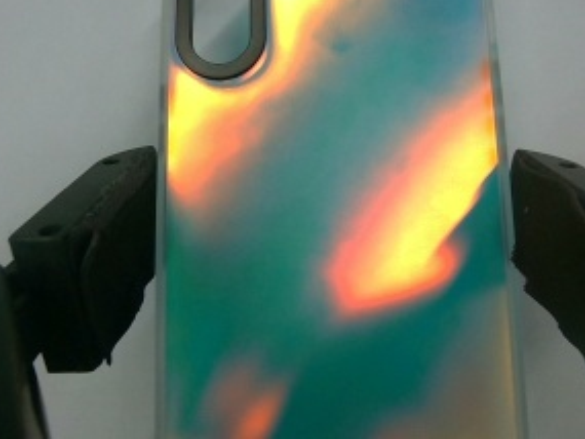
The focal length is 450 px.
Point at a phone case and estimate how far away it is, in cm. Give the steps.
Pixel: (335, 214)
Endpoints: (159, 192), (503, 192)
Size in the image = 503 - 159 = 344 px
Physical size ≈ 6.8 cm
Distance from the camera = focal length × physical size / size in the image = 450 × 6.8 / 344 = 8.9 cm
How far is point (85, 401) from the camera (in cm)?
10.8
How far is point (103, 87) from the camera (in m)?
0.12
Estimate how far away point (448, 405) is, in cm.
8.6
